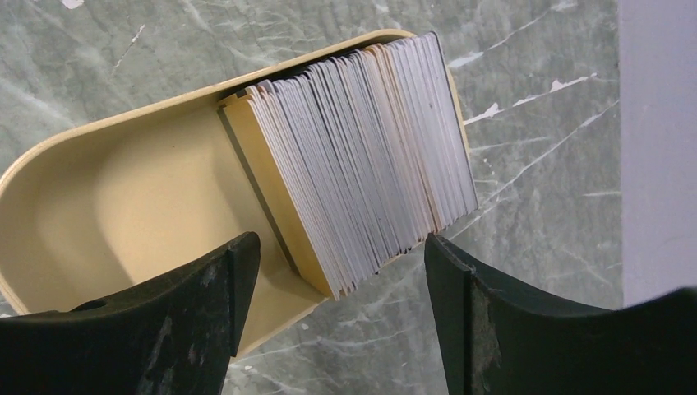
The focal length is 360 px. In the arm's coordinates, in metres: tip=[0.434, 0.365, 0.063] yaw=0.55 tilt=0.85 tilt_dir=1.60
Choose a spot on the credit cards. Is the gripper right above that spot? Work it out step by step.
Credit cards: at (362, 164)
Going straight down, the gripper lands at: (341, 240)
Offset right in the picture ≈ 0.006 m
Offset up in the picture ≈ 0.031 m
Picture right, in the arm's axes = (cos(yaw), sin(yaw)) = (cos(0.55), sin(0.55)) = (0.853, 0.523)
Picture up, in the arm's axes = (-sin(yaw), cos(yaw)) = (-0.523, 0.853)
Move = offset right × picture right + offset up × picture up = 0.006 × (0.853, 0.523) + 0.031 × (-0.523, 0.853) = (-0.011, 0.030) m
Goal = tip + move = (0.434, 0.365) + (-0.011, 0.030) = (0.423, 0.395) m
Length of the move = √((-0.011)² + 0.030²) = 0.032 m
Lined up (within 0.02 m)? 0.032 ≥ 0.02, so no
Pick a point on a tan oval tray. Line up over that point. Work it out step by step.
Tan oval tray: at (132, 198)
Going straight down, the gripper lands at: (341, 240)
Offset right in the picture ≈ -0.075 m
Offset up in the picture ≈ 0.017 m
Picture right, in the arm's axes = (cos(yaw), sin(yaw)) = (cos(0.55), sin(0.55)) = (0.853, 0.523)
Picture up, in the arm's axes = (-sin(yaw), cos(yaw)) = (-0.523, 0.853)
Move = offset right × picture right + offset up × picture up = -0.075 × (0.853, 0.523) + 0.017 × (-0.523, 0.853) = (-0.073, -0.025) m
Goal = tip + move = (0.434, 0.365) + (-0.073, -0.025) = (0.361, 0.340) m
Length of the move = √((-0.073)² + (-0.025)²) = 0.077 m
Lined up to begin with (within 0.02 m)? 0.077 ≥ 0.02, so no
